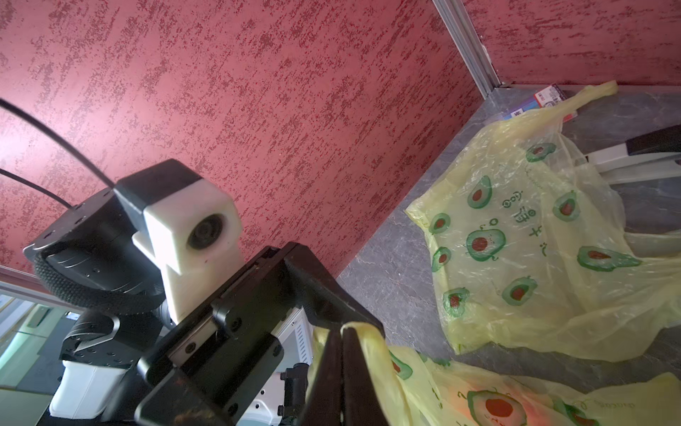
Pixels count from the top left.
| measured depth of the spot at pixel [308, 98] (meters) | 0.537 |
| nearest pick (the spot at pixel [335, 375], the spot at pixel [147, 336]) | spot at pixel [335, 375] |
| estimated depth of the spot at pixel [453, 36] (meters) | 0.572 |
